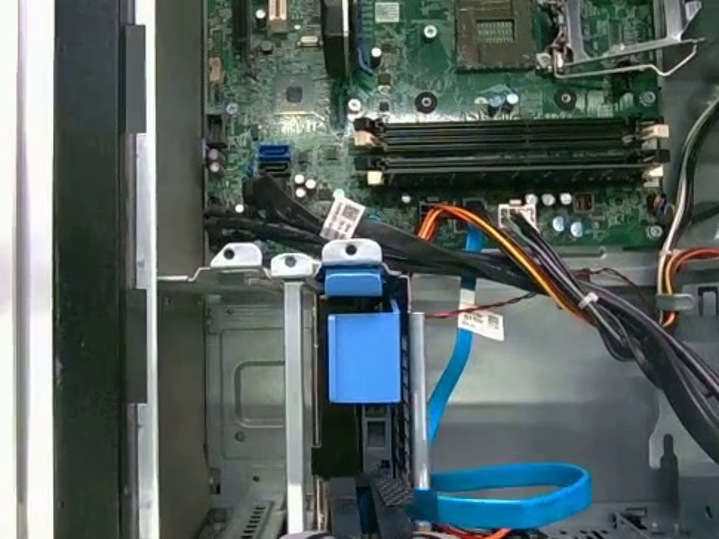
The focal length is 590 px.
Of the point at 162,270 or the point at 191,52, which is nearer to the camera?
the point at 162,270

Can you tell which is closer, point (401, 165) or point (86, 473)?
point (86, 473)

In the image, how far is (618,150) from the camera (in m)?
0.314

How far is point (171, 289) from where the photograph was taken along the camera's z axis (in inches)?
7.23

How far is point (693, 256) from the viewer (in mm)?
292

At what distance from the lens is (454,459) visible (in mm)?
325

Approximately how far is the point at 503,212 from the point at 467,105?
0.217 feet

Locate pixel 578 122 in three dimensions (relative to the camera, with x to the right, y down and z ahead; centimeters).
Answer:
(11.5, -7.8, 31.6)

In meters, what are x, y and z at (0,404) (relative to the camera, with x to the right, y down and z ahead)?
(-0.205, 0.078, 0.322)

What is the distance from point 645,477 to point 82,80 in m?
0.332

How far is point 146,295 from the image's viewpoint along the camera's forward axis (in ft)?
0.529

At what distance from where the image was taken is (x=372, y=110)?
32.0 cm

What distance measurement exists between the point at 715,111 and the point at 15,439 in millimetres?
420

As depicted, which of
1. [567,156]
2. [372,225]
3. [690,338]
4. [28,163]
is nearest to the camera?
[372,225]

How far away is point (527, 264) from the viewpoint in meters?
0.262

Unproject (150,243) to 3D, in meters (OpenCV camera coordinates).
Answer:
(-0.059, -0.007, 0.163)

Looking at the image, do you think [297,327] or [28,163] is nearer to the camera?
[297,327]

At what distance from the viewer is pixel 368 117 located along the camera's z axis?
1.047 feet

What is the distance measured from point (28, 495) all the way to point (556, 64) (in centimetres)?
37.7

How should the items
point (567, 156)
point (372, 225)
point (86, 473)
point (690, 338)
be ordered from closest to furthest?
point (86, 473), point (372, 225), point (690, 338), point (567, 156)

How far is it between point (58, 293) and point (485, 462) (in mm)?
249

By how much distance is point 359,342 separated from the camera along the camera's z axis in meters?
0.171

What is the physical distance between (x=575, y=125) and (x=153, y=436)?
0.262 m
